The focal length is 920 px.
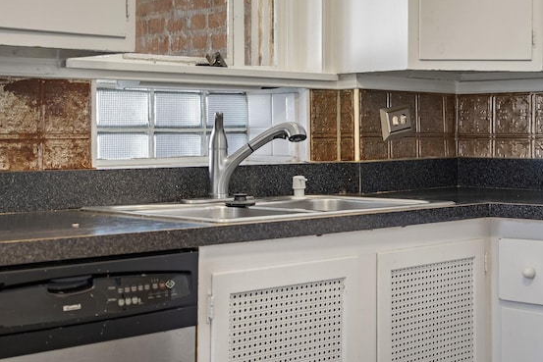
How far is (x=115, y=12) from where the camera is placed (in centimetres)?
235

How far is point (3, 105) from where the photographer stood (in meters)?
2.60

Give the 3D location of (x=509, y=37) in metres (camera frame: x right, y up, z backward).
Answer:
(0.86, 0.52, -3.33)

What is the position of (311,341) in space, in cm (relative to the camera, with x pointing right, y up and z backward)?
(11, -44, -251)

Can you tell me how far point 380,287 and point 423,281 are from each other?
0.20 meters

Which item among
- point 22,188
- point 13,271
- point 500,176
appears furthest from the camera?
point 500,176

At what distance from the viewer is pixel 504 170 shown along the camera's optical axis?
149 inches

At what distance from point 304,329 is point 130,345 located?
22.4 inches

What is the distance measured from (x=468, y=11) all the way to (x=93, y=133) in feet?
4.64

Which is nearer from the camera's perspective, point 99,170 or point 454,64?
point 99,170

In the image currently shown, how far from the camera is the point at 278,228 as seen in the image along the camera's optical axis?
2413 millimetres

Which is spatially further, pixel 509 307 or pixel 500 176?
pixel 500 176

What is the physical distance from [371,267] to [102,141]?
967 millimetres

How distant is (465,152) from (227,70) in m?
1.31

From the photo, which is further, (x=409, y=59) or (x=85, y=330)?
(x=409, y=59)

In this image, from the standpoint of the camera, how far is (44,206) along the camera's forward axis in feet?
8.70

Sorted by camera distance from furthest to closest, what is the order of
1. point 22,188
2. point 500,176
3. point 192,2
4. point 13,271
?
point 500,176, point 192,2, point 22,188, point 13,271

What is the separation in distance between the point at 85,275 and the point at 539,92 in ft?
7.49

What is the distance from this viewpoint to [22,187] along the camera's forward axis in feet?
8.56

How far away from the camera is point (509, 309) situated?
302 cm

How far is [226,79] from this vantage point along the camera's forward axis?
3.10m

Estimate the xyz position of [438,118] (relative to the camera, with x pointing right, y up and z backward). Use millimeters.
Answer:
(691, 260, -3816)

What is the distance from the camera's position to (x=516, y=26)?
3331mm
